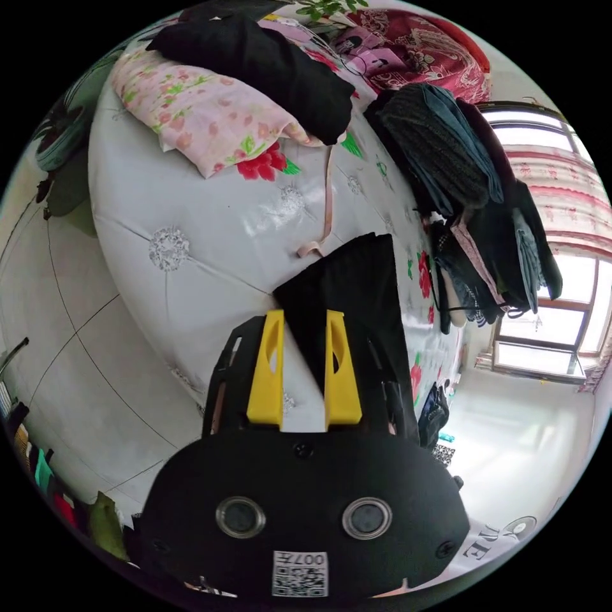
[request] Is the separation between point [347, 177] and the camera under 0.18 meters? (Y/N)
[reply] N
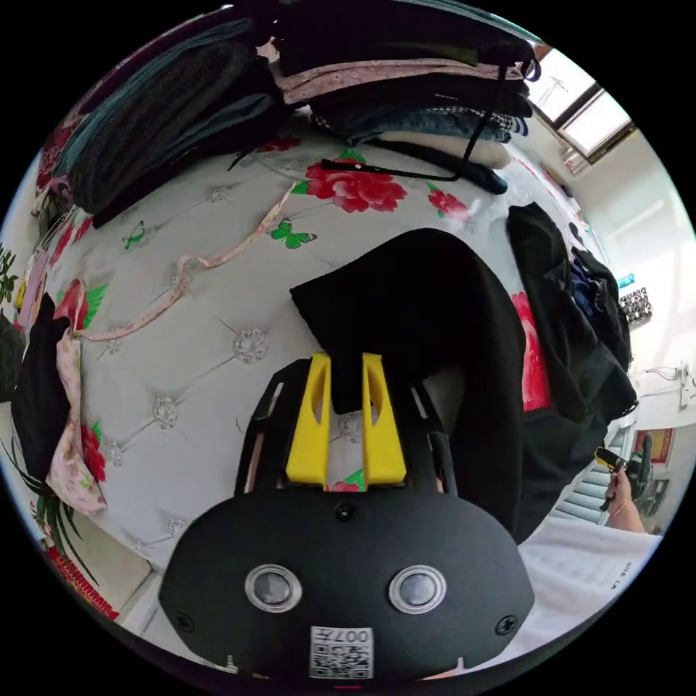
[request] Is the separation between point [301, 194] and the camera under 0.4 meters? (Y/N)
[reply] Y
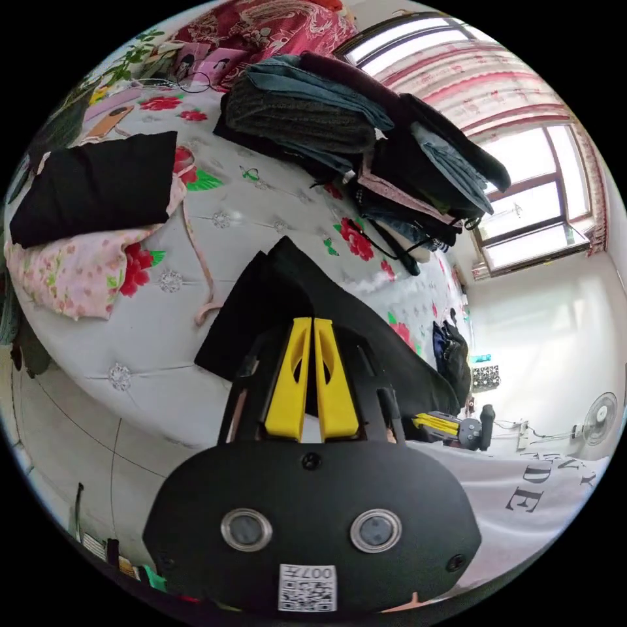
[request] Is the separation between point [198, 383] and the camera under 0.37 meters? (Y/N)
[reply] Y
